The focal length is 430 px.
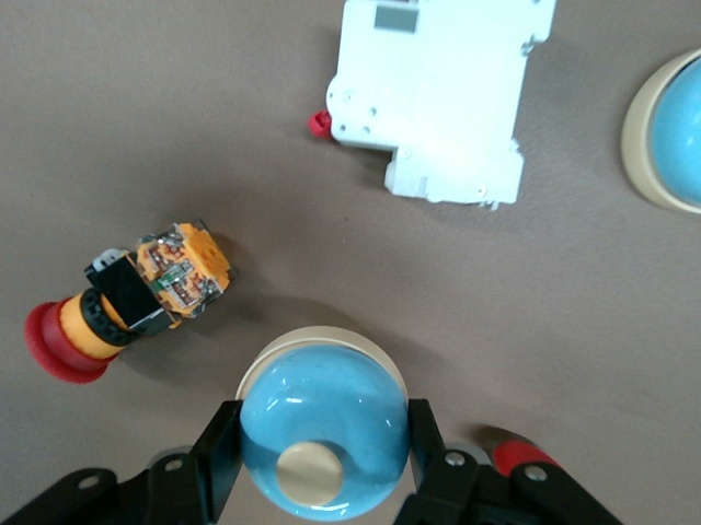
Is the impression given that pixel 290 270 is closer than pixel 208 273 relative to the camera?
No

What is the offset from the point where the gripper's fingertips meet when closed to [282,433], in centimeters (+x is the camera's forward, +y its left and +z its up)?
(-3.7, 1.0, 0.9)

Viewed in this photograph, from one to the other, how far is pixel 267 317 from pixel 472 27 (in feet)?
0.46

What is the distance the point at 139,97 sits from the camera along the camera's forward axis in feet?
0.57

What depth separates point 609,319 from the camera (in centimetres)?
18.8

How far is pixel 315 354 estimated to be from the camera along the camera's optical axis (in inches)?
5.37

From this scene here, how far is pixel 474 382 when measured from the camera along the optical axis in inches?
7.72

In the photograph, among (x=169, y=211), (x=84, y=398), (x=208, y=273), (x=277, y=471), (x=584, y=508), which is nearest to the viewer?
(x=584, y=508)

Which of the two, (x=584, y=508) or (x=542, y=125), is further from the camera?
(x=542, y=125)

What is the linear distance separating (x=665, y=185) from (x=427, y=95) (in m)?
0.10

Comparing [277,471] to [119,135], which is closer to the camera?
[277,471]

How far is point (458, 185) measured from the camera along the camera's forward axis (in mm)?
144

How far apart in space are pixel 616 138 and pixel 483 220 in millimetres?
62

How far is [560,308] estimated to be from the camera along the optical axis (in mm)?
187

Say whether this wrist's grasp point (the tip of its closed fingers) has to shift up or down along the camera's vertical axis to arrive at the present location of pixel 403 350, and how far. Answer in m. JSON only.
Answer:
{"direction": "up", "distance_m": 0.020}

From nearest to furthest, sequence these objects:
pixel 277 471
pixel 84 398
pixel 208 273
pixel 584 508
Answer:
1. pixel 584 508
2. pixel 277 471
3. pixel 208 273
4. pixel 84 398

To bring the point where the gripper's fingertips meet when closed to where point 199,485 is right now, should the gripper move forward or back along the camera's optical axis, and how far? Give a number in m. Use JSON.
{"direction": "back", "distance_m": 0.060}

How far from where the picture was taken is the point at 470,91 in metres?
0.14

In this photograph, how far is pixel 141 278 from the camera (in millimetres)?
162

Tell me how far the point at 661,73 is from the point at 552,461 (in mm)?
167

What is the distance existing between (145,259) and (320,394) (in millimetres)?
88

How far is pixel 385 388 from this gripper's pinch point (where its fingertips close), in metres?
0.04

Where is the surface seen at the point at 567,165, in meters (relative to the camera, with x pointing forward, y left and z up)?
(0.175, -0.089, 0.041)

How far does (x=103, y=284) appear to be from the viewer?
0.16 m

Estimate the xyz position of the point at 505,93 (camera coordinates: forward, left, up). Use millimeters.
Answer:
(137, -50, 56)

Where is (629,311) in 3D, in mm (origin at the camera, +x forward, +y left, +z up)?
(186, -123, -21)

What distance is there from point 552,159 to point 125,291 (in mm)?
179
